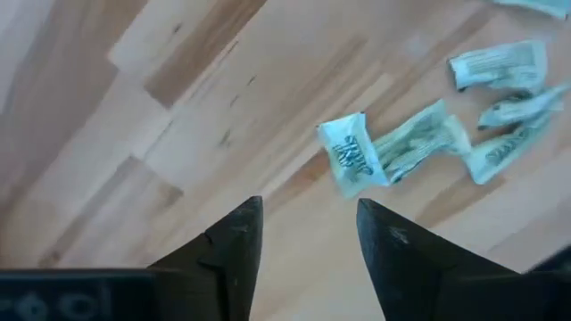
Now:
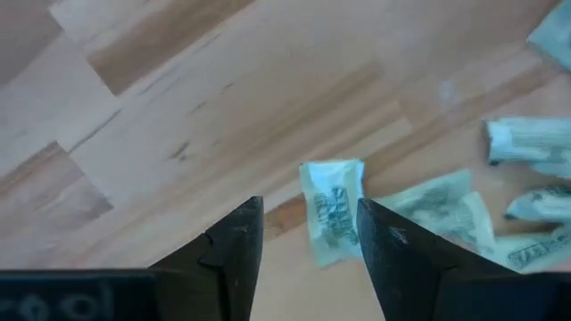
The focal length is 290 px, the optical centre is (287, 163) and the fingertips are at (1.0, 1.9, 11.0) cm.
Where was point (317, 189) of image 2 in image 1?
[333, 142]
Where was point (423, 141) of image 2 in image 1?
[405, 86]
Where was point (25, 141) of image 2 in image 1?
[109, 158]
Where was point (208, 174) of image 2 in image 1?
[249, 150]
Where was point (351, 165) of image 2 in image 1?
[355, 117]
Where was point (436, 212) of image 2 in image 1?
[425, 137]
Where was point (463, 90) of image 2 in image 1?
[427, 41]
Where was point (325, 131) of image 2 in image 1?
[330, 97]
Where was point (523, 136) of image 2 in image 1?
[477, 66]
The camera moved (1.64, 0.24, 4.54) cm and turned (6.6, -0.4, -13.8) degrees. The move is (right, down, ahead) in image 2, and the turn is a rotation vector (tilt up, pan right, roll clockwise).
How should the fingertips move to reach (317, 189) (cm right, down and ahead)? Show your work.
In image 1: (333, 142)
Lens distortion: small
Without the rotation = (333, 142) rotated by (-6.6, 0.4, 13.8) degrees = (335, 187)
Disparity in x = 335 - 317 = 18 px
Pixels from centre = 335 - 287 = 48 px
Depth = (focal length · move right - pixels from centre · move ahead) / disparity = (290 · 1.64 - 48 · 4.54) / 18 = (475.6 - 217.92) / 18 = 257.68 / 18 = 14.3 cm
Right of the camera = (x - centre x) · depth / focal length = (317 - 287) · 14.3 / 290 = 1.5 cm
Down from the camera = (y - centre y) · depth / focal length = (189 - 163) · 14.3 / 290 = 1.3 cm
Offset = (right, down, depth) - fingertips = (1.5, 1.3, 14.3) - (1.0, 1.9, 11.0) = (0.5, -0.6, 3.3) cm
If I closed now, would that point be between the fingertips? no
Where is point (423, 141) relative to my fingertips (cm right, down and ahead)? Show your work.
In image 1: (405, 86)
Lens distortion: small
Without the rotation = (405, 86) rotated by (-6.6, 0.4, 13.8) degrees = (416, 150)
Disparity in y = 150 - 141 = 9 px, too small to triangulate
Depth ≈ 14.0 cm
Right of the camera = (x - centre x) · depth / focal length = (423 - 287) · 14.0 / 290 = 6.6 cm
Down from the camera = (y - centre y) · depth / focal length = (141 - 163) · 14.0 / 290 = -1.1 cm
Offset = (right, down, depth) - fingertips = (6.6, -1.1, 14.0) - (1.0, 1.9, 11.0) = (5.6, -3.0, 3.0) cm
If I closed now, would that point be between the fingertips? no
